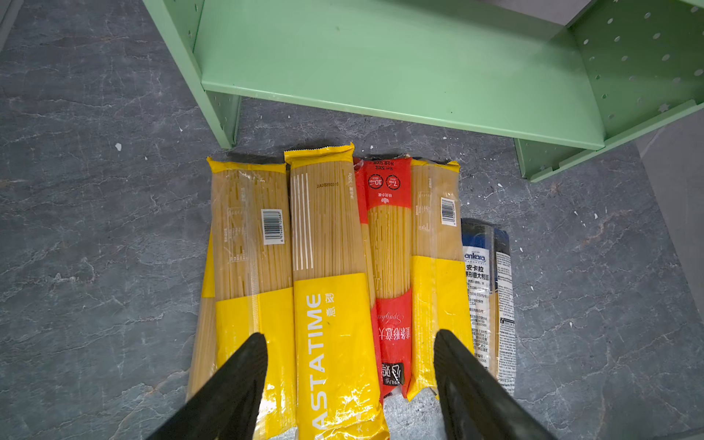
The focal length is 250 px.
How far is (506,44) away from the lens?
327 mm

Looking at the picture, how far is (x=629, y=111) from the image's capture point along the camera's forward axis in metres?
0.302

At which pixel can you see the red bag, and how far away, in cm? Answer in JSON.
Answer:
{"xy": [390, 247], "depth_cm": 31.5}

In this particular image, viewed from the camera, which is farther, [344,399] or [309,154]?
[309,154]

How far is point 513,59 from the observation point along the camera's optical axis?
32.3 centimetres

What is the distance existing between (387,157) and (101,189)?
0.373 metres

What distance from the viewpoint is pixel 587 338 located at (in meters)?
0.382

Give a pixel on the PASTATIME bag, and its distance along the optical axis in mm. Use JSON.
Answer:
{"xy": [336, 266], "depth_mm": 273}

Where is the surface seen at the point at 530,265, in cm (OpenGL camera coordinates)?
(28.9, -8.1, -39.6)

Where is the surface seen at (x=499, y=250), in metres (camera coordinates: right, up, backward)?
(0.214, -0.053, -0.355)

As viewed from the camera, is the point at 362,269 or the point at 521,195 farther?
the point at 521,195

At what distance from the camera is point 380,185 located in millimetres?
339

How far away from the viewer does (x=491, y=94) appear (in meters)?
0.297

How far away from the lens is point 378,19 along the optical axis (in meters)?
0.287

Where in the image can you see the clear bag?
[487, 286]

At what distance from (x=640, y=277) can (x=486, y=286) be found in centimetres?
35.1

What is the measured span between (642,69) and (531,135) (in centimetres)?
14.6

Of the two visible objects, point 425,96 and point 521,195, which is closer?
point 425,96

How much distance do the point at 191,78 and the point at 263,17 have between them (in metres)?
0.100

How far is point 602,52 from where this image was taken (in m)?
0.333
